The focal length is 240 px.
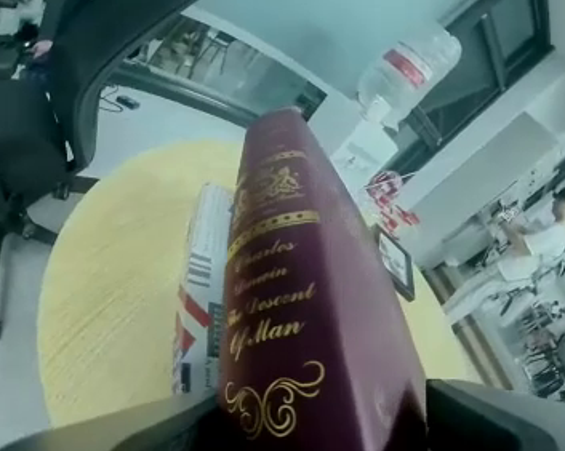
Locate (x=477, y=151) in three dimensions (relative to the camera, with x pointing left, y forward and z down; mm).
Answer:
(-1569, 1627, -697)

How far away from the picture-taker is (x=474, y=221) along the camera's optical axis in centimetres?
170.0

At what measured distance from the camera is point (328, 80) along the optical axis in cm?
133.3

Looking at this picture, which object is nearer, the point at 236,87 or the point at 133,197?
the point at 133,197

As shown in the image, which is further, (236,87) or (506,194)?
(506,194)

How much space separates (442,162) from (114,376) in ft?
7.781

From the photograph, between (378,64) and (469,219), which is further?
(469,219)

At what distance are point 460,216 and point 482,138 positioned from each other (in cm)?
71.2

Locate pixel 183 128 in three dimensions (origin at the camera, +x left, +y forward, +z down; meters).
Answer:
(0.423, 1.025, -0.414)

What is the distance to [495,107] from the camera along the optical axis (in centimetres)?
152.7

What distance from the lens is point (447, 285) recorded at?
2335 millimetres

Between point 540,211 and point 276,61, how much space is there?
7.495 meters

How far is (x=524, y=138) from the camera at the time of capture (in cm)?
133.9

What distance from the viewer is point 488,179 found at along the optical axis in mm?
1533

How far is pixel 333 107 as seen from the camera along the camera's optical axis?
0.987m

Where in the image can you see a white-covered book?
(197,287)

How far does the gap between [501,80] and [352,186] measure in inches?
68.50

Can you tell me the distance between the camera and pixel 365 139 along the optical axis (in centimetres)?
93.1
